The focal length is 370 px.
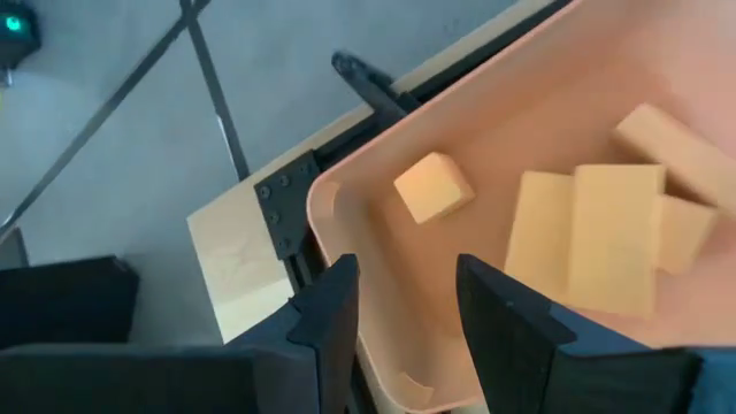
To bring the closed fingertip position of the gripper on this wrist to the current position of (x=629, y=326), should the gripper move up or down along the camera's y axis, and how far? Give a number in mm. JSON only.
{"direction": "down", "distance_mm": 36}

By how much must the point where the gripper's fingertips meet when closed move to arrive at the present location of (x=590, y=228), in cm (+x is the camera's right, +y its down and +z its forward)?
(7.9, -1.2, 4.1)

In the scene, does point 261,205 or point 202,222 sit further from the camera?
point 202,222

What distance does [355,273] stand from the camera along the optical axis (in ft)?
0.311

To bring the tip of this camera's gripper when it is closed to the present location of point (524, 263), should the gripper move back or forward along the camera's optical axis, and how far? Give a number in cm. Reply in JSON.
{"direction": "forward", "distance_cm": 6.1}

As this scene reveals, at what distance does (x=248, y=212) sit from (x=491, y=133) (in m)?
0.201

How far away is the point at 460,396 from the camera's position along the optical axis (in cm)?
16.7

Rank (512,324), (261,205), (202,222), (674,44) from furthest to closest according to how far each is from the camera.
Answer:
(202,222) → (261,205) → (674,44) → (512,324)

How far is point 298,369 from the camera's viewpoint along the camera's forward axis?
0.167ft

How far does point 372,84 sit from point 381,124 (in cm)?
2.2

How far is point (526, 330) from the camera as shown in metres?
0.066

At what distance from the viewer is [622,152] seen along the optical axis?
0.176 m

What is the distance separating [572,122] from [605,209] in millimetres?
60

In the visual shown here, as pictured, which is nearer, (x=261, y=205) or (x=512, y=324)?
(x=512, y=324)

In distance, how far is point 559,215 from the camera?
16.4 centimetres

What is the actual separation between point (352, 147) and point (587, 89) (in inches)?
5.23

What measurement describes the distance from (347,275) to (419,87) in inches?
5.90

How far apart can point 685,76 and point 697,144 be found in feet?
0.142

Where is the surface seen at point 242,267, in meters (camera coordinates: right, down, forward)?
(-0.107, 0.047, 0.310)

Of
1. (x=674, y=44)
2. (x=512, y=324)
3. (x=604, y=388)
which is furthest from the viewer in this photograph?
(x=674, y=44)

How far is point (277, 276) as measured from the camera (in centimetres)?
29.1

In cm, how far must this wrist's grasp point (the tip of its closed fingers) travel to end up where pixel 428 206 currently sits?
9.2

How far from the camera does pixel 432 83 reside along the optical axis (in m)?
0.209

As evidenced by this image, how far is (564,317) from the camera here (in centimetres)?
6.9

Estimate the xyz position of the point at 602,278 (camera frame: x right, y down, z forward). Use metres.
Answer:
(0.092, 0.027, 0.147)

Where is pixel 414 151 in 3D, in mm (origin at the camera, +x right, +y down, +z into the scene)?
(23, -31, 195)

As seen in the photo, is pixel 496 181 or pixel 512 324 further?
pixel 496 181
